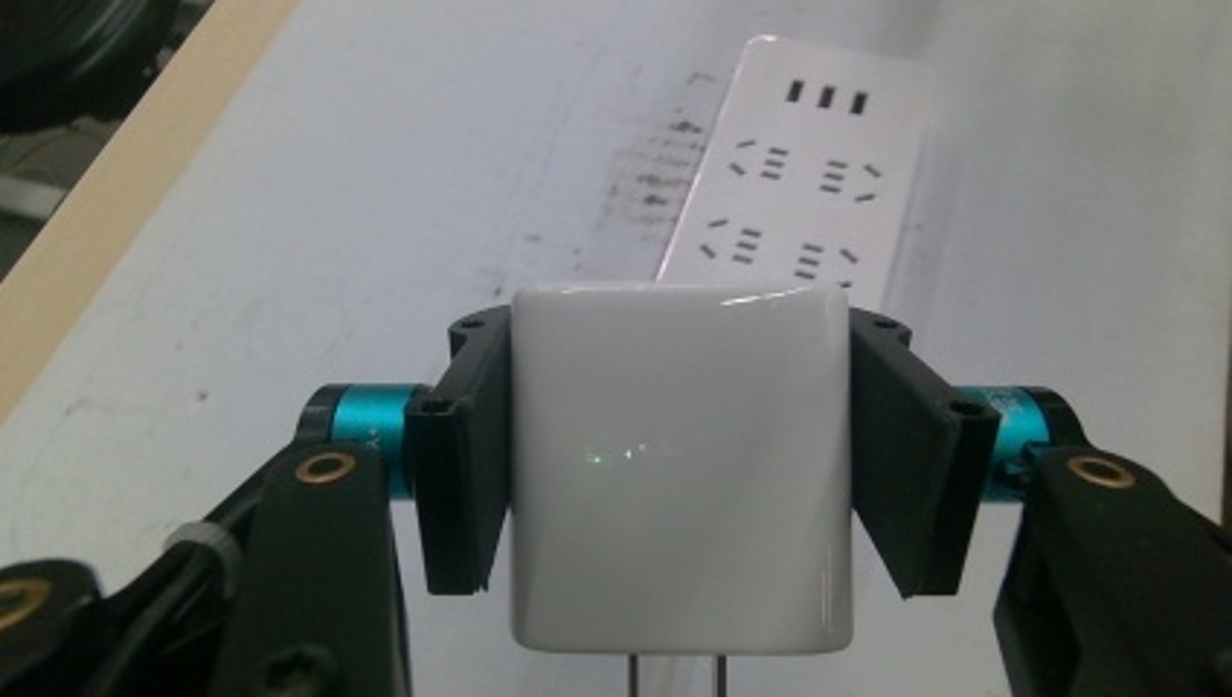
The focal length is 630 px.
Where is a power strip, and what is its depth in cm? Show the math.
Location: (806, 175)
Edges: (705, 154), (907, 199)
Apparent size = sqrt((907 - 705)^2 + (199 - 154)^2) = 207 px
Actual size: about 8.5 cm
Distance from the camera = focal length * actual size / apparent size = 630 * 8.5 / 207 = 25.9 cm
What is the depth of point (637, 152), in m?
0.314
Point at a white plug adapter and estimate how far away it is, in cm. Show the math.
Location: (678, 457)
Edges: (682, 286), (682, 651)
Apparent size = 651 - 286 = 365 px
Actual size: about 5.2 cm
Distance from the camera = focal length * actual size / apparent size = 630 * 5.2 / 365 = 9.0 cm
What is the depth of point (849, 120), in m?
0.271
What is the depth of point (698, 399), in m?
0.091
